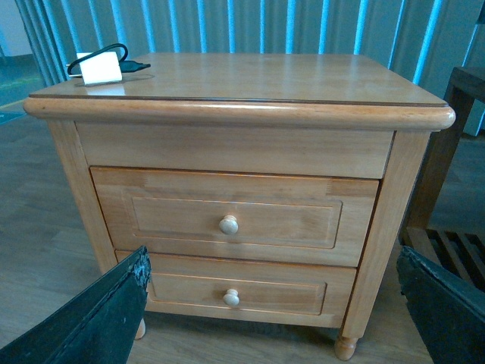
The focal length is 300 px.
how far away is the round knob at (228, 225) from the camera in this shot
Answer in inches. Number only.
15.6
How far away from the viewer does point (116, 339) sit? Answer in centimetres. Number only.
7.8
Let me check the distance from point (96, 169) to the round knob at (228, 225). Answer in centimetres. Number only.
18.7
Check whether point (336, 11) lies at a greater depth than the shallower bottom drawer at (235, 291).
Yes.
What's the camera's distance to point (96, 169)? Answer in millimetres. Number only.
393
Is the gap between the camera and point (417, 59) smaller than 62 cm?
No.
